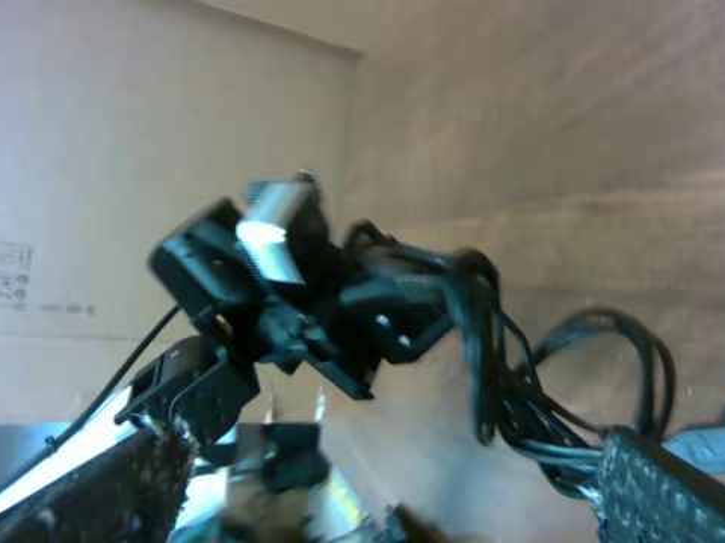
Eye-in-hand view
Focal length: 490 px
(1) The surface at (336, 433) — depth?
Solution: About 89.2 centimetres.
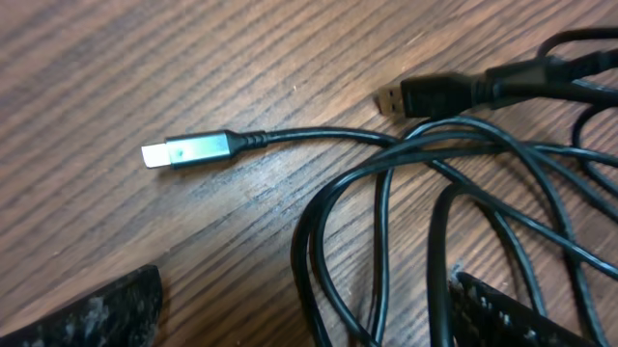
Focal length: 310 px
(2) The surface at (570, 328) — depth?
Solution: About 13.4 centimetres.
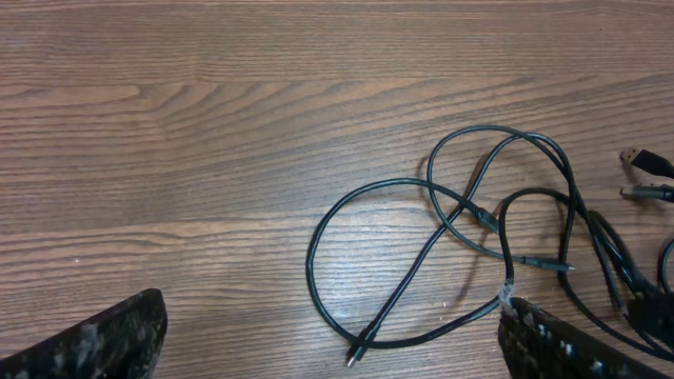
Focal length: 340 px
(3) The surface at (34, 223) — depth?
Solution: About 24.9 centimetres.
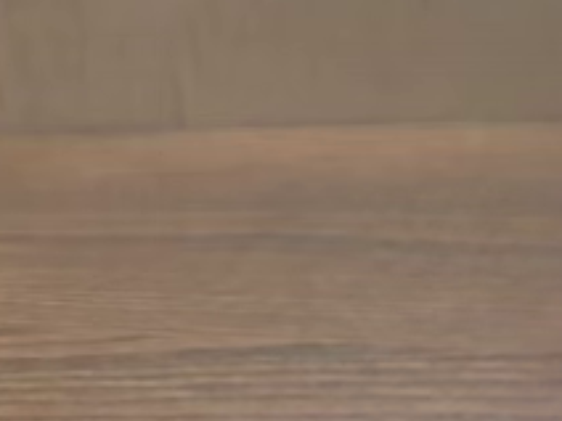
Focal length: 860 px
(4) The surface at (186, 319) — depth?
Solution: About 44.1 centimetres.
